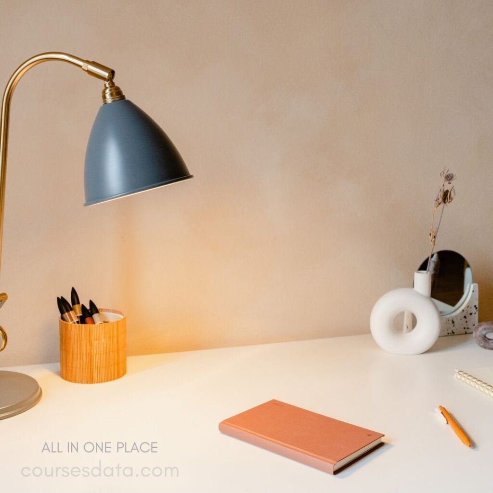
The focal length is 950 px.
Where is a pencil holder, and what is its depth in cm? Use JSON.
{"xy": [94, 349], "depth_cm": 145.2}
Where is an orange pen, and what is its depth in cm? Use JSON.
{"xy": [454, 425], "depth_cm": 130.0}
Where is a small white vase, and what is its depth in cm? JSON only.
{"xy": [410, 305], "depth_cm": 161.7}
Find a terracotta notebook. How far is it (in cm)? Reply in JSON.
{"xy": [302, 434], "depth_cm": 125.9}
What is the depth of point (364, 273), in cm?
174.3
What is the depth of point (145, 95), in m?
1.548
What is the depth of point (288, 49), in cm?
162.3
